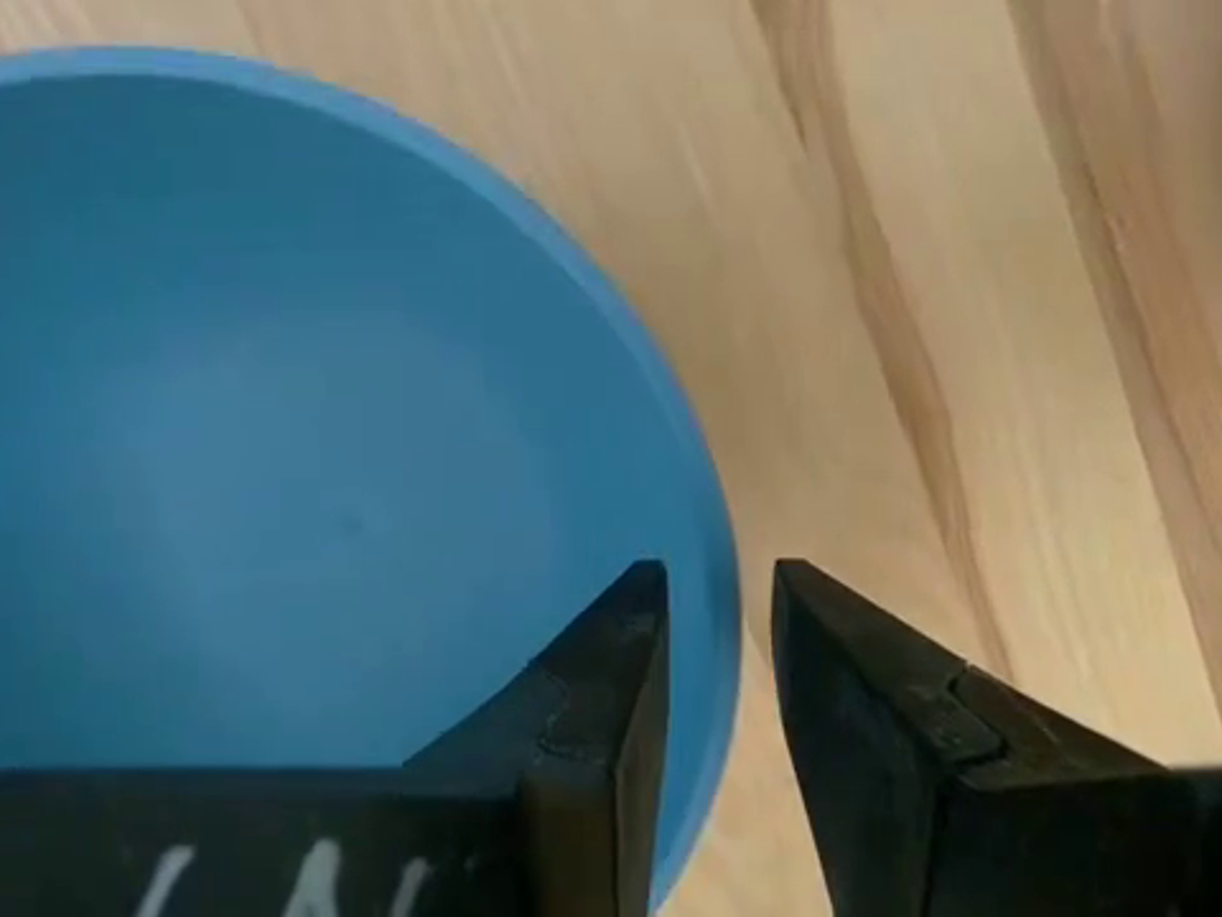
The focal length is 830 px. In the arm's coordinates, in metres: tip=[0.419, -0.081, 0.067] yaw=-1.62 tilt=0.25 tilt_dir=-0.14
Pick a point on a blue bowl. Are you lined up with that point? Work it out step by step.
Blue bowl: pixel (271, 444)
Going straight down, the gripper lands at: (695, 522)
Gap right in the picture ≈ -0.083 m
Gap up in the picture ≈ 0.018 m
Picture right, in the arm's axes = (cos(yaw), sin(yaw)) = (cos(-1.62), sin(-1.62)) = (-0.049, -0.999)
Picture up, in the arm's axes = (-sin(yaw), cos(yaw)) = (0.999, -0.049)
Move = gap right · picture right + gap up · picture up = -0.083 · (-0.049, -0.999) + 0.018 · (0.999, -0.049) = (0.022, 0.082) m
Goal = tip + move = (0.419, -0.081) + (0.022, 0.082) = (0.441, 0.001) m
Distance to move = √(0.022² + 0.082²) = 0.085 m
Lined up (within 0.02 m)? 0.085 ≥ 0.02, so no
